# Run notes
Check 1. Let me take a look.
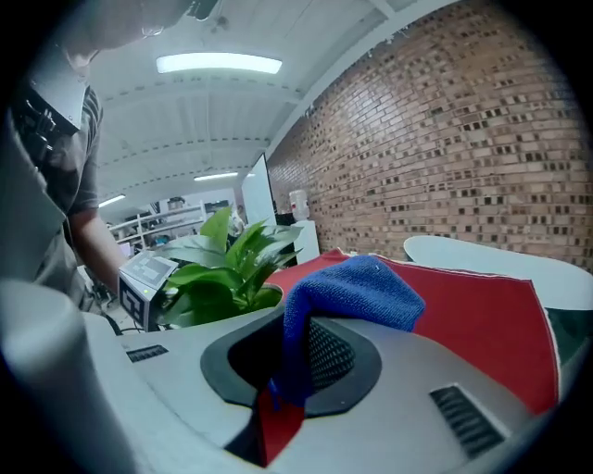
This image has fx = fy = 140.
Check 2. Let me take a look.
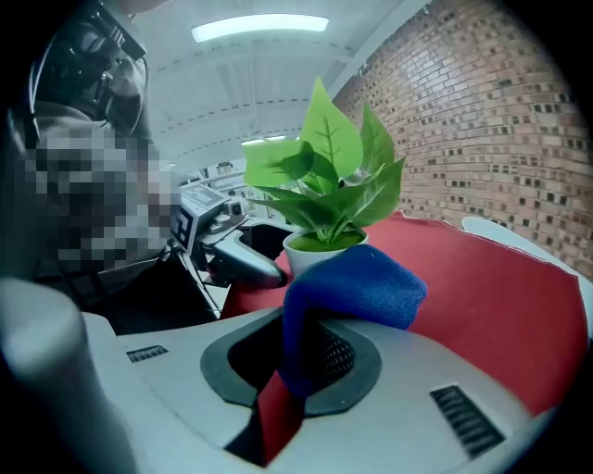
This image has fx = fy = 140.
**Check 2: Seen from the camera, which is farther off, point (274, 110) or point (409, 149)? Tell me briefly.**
Point (274, 110) sits farther back.

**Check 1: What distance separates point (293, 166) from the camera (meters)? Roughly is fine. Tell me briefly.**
I'd estimate 2.8 meters.

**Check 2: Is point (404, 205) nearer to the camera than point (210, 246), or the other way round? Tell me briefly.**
The closer one is point (210, 246).

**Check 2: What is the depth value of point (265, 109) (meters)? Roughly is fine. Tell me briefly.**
3.0 meters.

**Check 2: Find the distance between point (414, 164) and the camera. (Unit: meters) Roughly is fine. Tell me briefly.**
It's roughly 1.2 meters from the lens.

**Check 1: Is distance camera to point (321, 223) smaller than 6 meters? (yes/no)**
yes

